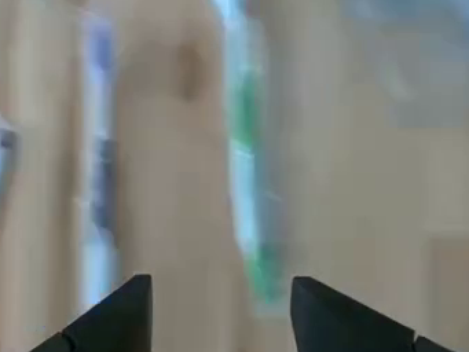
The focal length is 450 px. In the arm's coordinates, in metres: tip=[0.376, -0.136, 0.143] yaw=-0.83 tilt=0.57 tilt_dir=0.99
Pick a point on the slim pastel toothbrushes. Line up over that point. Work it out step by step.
Slim pastel toothbrushes: pixel (98, 153)
Where the gripper would land: (240, 309)
Offset right in the image ≈ -0.078 m
Offset up in the image ≈ 0.089 m
Image right, in the arm's axes = (cos(yaw), sin(yaw)) = (cos(-0.83), sin(-0.83)) = (0.675, -0.738)
Image up, in the arm's axes = (-sin(yaw), cos(yaw)) = (0.738, 0.675)
Move = offset right * image right + offset up * image up = -0.078 * (0.675, -0.738) + 0.089 * (0.738, 0.675) = (0.013, 0.118) m
New position = tip + move = (0.376, -0.136) + (0.013, 0.118) = (0.389, -0.018) m
Distance to move = sqrt(0.013^2 + 0.118^2) = 0.119 m
Already lined up (within 0.02 m)? 0.119 >= 0.02, so no
